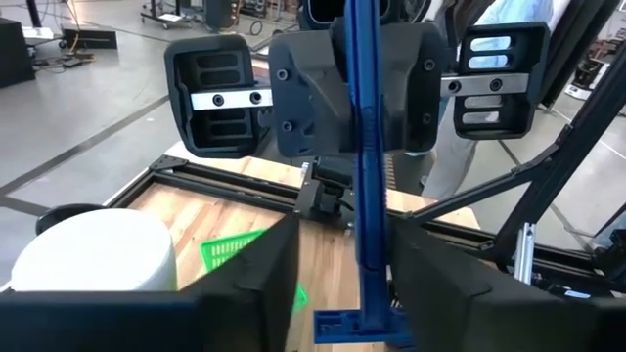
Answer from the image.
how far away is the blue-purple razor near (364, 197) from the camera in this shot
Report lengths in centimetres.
10.1cm
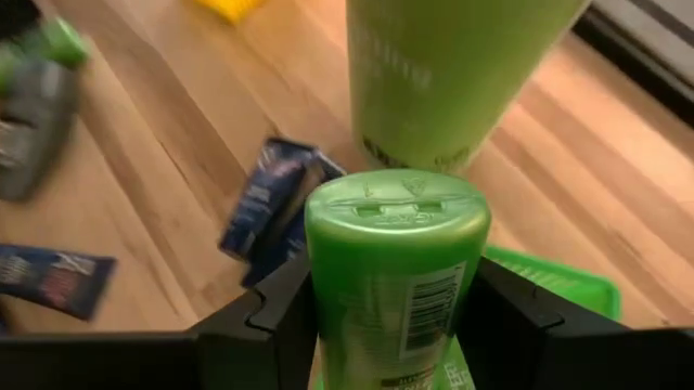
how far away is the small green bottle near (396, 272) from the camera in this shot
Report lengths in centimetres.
6.5cm
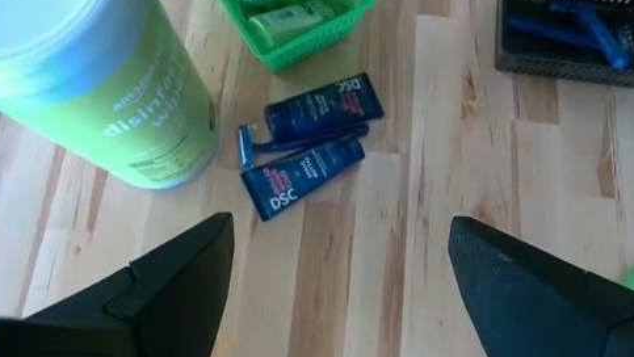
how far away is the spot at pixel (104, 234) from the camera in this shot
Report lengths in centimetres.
36.2cm
